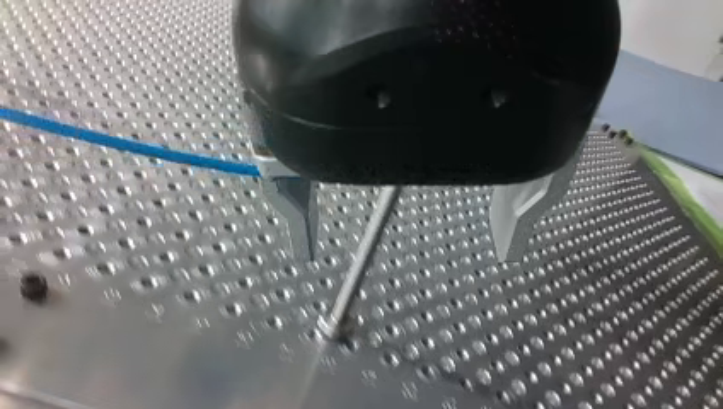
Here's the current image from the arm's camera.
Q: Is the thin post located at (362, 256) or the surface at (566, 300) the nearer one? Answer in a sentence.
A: That would be the thin post located at (362, 256).
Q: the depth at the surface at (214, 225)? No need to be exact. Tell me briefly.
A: 29 centimetres.
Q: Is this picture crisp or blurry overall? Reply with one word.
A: Blurry
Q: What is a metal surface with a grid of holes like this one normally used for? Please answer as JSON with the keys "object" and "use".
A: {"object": "metal surface with a grid of holes", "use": "mounting and securing equipment"}
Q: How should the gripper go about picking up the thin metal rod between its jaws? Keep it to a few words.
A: Close both jaws around its shaft
